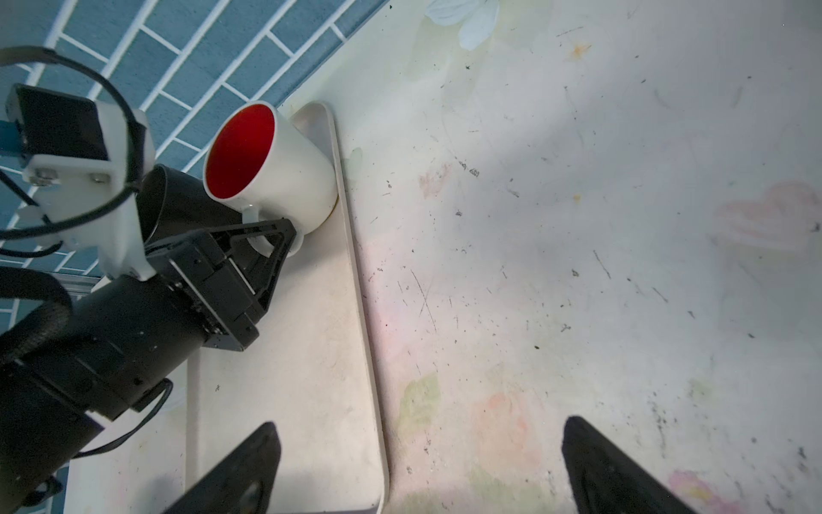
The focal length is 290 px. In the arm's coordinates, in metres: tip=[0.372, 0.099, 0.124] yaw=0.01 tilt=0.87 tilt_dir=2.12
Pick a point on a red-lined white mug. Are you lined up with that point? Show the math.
Red-lined white mug: pixel (269, 174)
Going straight down, the gripper lands at: (504, 392)
Error right in the image ~ -0.157 m
Error up in the image ~ 0.155 m
Image right, in the arm's axes = (cos(yaw), sin(yaw)) = (cos(0.01), sin(0.01)) = (1.000, 0.010)
Image up, in the arm's axes = (-sin(yaw), cos(yaw)) = (-0.010, 1.000)
Move = error right * image right + error up * image up = -0.157 * (1.000, 0.010) + 0.155 * (-0.010, 1.000) = (-0.159, 0.153) m
Goal = tip + move = (0.372, 0.099) + (-0.159, 0.153) = (0.213, 0.252) m
Distance to move = sqrt((-0.159)**2 + 0.153**2) = 0.221 m
Lined up (within 0.02 m)? 0.221 >= 0.02, so no
